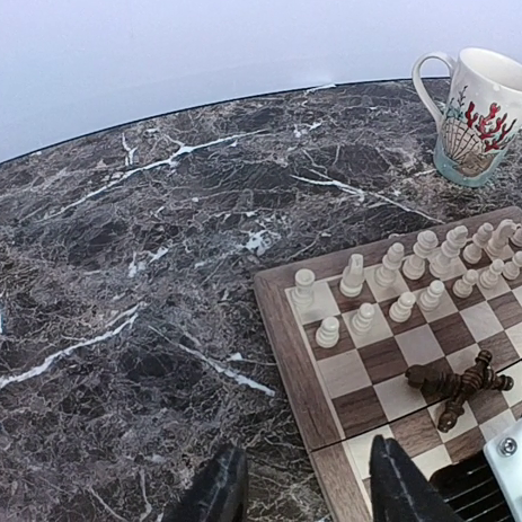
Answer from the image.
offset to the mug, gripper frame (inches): right by 7.0, up by 3.8, forward by 11.1
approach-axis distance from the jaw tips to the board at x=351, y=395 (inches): 5.0
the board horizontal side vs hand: right
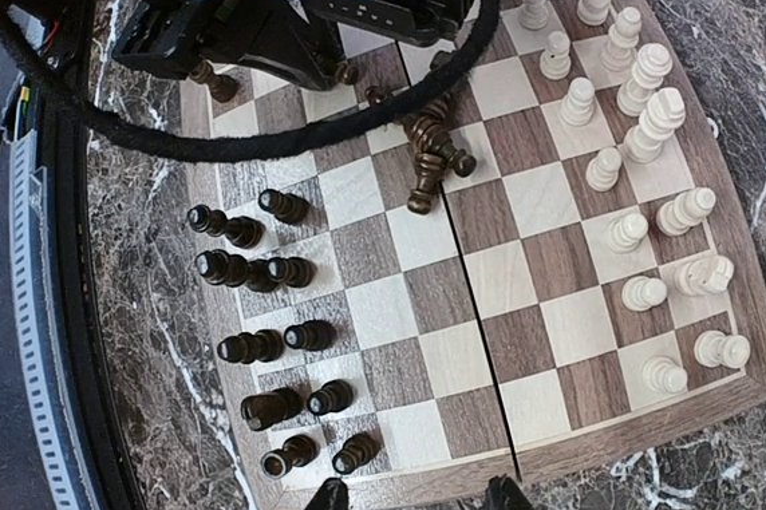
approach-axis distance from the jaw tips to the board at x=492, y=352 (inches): 4.2
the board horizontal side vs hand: right
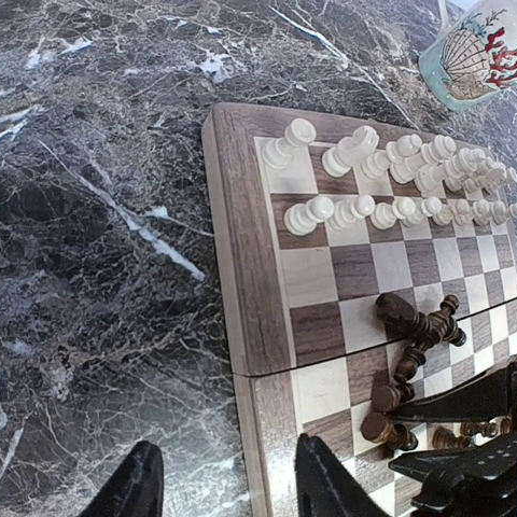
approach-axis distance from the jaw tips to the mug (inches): 8.1
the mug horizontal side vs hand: right
